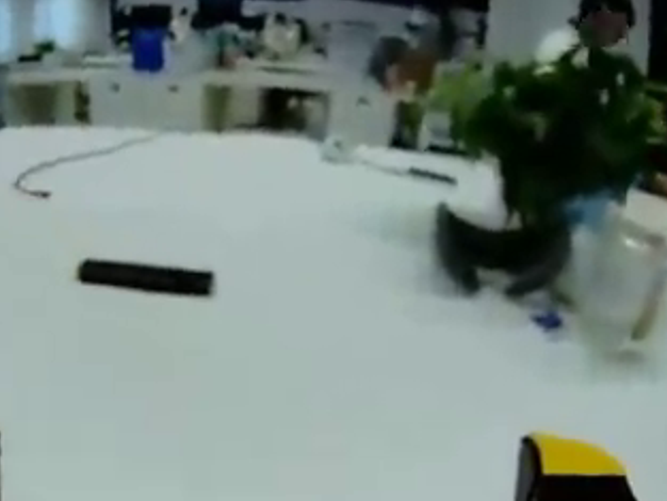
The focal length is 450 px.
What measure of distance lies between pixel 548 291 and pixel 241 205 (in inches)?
18.15

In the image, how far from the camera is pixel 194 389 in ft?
1.070

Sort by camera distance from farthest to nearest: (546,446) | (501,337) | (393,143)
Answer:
(393,143) → (501,337) → (546,446)

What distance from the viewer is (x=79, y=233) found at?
0.523 m

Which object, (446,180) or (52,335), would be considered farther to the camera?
(446,180)

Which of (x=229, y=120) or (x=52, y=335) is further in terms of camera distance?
(x=229, y=120)

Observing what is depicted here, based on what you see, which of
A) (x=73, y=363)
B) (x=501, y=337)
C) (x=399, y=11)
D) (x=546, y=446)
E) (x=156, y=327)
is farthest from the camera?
(x=399, y=11)

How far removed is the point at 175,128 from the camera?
2400mm

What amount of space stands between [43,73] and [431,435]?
2873 millimetres

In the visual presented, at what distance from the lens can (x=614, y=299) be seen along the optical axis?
0.430 meters

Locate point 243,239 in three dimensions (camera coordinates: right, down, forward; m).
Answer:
(-0.115, -0.013, 0.574)

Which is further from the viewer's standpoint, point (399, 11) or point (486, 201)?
point (399, 11)

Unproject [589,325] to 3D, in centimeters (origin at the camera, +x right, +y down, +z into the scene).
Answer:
(30.5, 9.0, 46.8)

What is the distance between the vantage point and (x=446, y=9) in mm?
3749

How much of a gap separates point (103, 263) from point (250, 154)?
0.548 m

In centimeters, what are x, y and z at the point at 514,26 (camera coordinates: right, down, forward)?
(131.7, -149.0, 267.3)

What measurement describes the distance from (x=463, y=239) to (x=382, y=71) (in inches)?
101.25

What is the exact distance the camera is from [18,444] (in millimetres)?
231

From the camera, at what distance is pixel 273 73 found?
99.98 inches

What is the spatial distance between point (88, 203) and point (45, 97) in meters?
2.656

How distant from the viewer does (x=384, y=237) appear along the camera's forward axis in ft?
2.093

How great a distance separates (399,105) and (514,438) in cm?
243.7

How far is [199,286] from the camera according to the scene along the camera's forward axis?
1.458 feet
